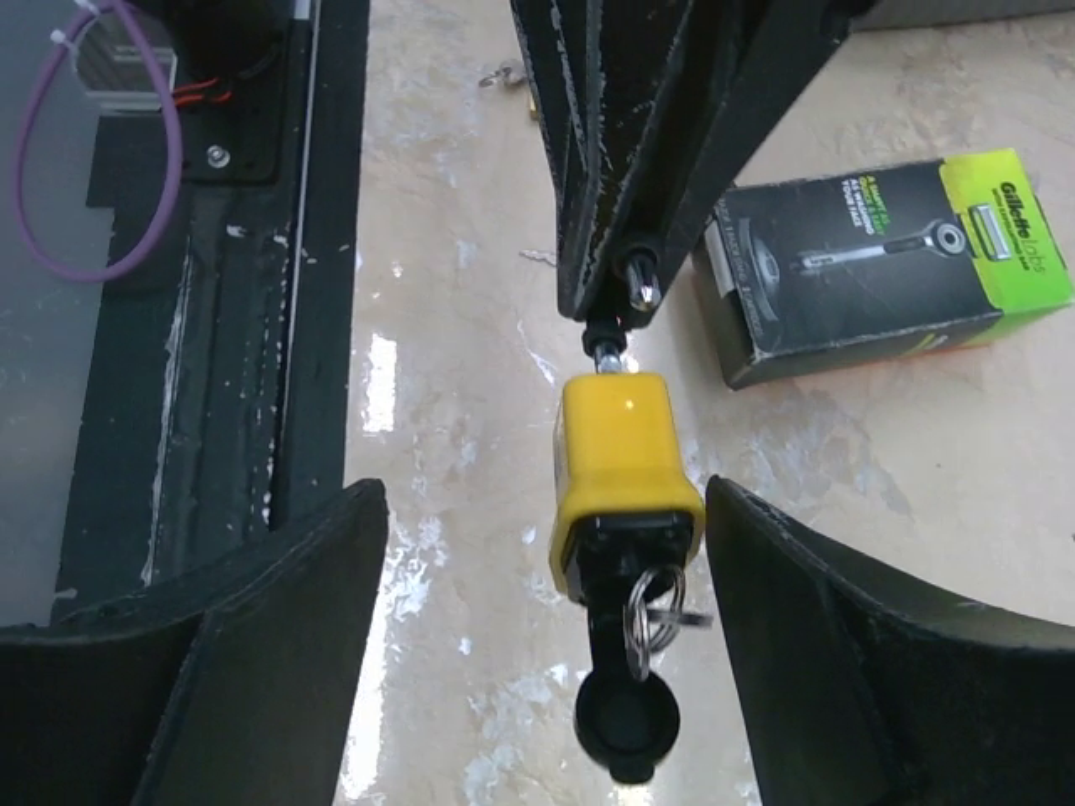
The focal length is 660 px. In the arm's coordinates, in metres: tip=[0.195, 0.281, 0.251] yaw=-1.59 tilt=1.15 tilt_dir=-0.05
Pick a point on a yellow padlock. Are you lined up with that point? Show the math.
Yellow padlock: at (617, 444)
Spot straight below the gripper: (544, 492)
Offset right in the picture ≈ 0.013 m
Offset up in the picture ≈ 0.006 m
Picture right, in the arm's axes = (cos(yaw), sin(yaw)) = (cos(-1.59), sin(-1.59)) = (-0.019, -1.000)
Picture up, in the arm's axes = (-sin(yaw), cos(yaw)) = (1.000, -0.019)
Move = offset right × picture right + offset up × picture up = 0.013 × (-0.019, -1.000) + 0.006 × (1.000, -0.019) = (0.006, -0.013) m
New position = tip + move = (0.195, 0.281) + (0.006, -0.013) = (0.201, 0.268) m
Length of the move = √(0.006² + (-0.013)²) = 0.014 m
Lined up (within 0.02 m)? 0.014 < 0.02, so yes
